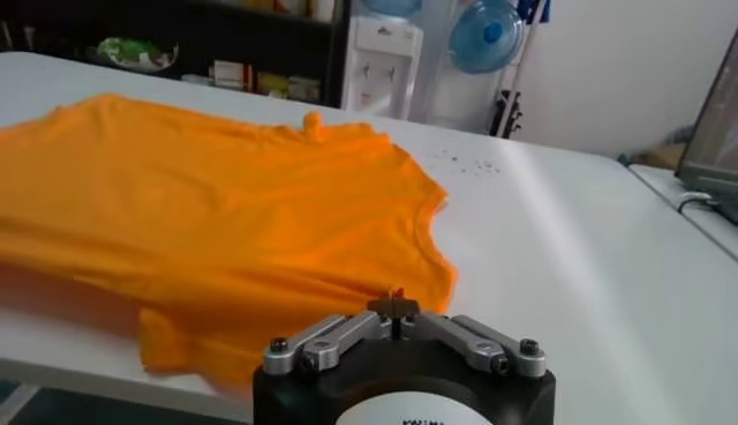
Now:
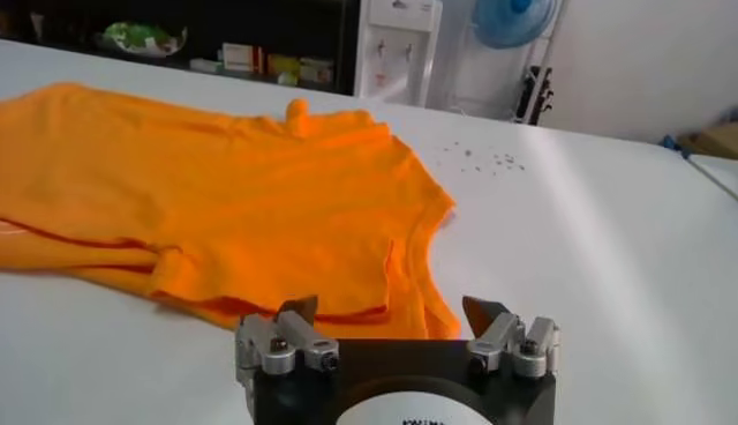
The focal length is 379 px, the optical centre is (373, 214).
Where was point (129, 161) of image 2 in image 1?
[182, 158]
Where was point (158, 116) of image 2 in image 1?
[194, 123]
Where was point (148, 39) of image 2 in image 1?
[142, 54]
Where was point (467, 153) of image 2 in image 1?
[453, 159]
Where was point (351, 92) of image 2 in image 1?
[337, 110]
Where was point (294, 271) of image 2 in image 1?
[332, 239]
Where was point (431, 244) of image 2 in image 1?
[432, 222]
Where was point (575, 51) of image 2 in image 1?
[541, 77]
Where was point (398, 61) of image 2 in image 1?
[382, 82]
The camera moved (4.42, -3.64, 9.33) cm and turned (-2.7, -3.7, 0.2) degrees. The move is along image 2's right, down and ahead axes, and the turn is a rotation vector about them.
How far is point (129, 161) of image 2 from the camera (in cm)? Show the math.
In image 1: (182, 158)
Lens distortion: small
With the camera's turn undone = (182, 158) rotated by (2.7, 3.7, -0.2) degrees = (210, 142)
Disparity in x = 210 - 129 = 81 px
Pixels from centre = 210 - 373 = -163 px
Depth = (focal length × move right - pixels from centre × move ahead) / disparity = (379 × 4.42 - (-163) × 9.33) / 81 = (1675.18 - (-1520.79)) / 81 = 3195.97 / 81 = 39.5 cm
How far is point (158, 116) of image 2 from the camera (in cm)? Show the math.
In image 1: (194, 123)
Lens distortion: small
With the camera's turn undone = (194, 123) rotated by (2.7, 3.7, -0.2) degrees = (221, 107)
Disparity in x = 221 - 158 = 63 px
Pixels from centre = 221 - 373 = -152 px
Depth = (focal length × move right - pixels from centre × move ahead) / disparity = (379 × 4.42 - (-152) × 9.33) / 63 = (1675.18 - (-1418.16)) / 63 = 3093.34 / 63 = 49.1 cm
